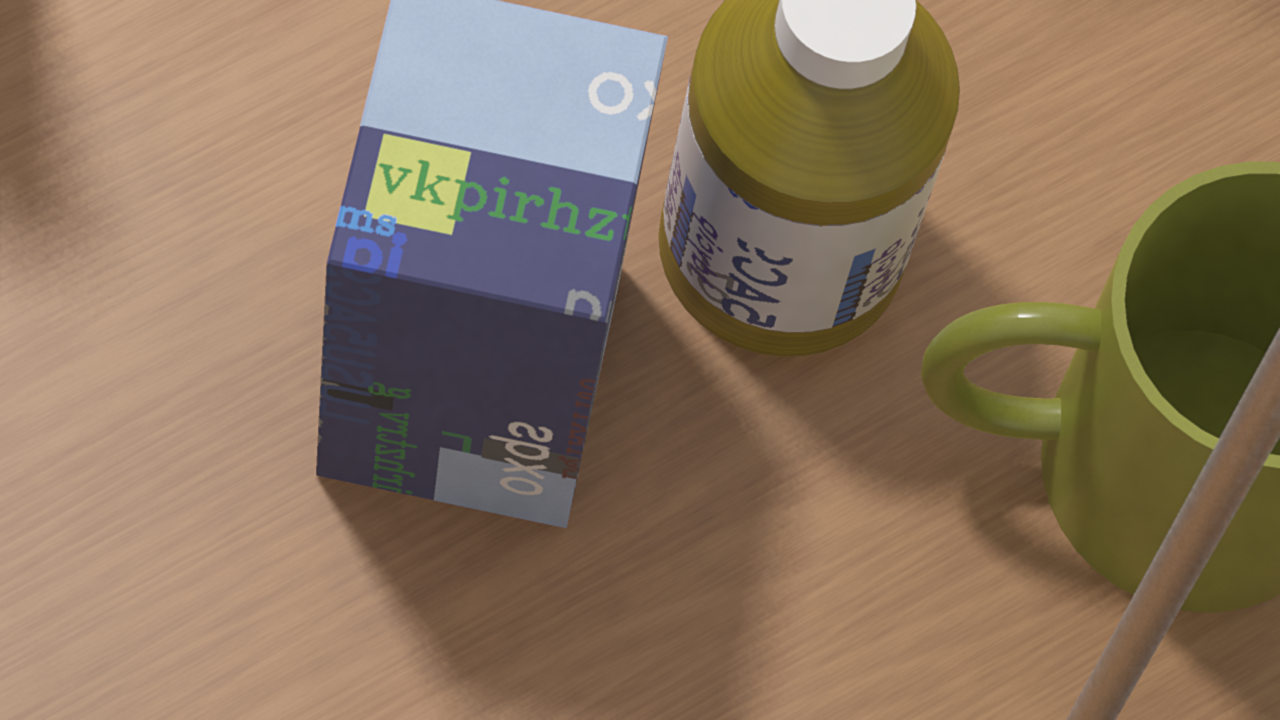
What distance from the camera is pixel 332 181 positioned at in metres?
1.068

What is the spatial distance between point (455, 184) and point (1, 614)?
168mm

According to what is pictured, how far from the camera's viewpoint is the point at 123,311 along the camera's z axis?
1049 mm

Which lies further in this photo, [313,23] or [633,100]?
[313,23]

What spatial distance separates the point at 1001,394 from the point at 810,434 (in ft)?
0.164

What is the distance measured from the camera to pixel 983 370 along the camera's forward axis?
1063 mm

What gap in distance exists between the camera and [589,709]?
3.340 ft

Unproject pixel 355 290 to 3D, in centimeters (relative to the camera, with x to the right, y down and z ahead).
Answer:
(-6.2, -1.5, 93.5)

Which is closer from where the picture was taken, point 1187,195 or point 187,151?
point 1187,195

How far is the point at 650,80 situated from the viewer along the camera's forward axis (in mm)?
949

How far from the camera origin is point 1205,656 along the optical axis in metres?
1.037

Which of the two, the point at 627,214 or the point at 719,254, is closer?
the point at 627,214

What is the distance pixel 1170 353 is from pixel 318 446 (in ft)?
0.702

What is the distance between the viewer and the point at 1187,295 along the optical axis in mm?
1048

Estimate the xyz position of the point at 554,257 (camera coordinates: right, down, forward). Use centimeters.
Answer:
(-1.8, -2.2, 92.9)

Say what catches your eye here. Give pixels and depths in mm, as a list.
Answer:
- bottle [805,167]: 976 mm

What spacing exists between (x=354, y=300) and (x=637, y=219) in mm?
147

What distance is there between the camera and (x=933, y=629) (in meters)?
1.034
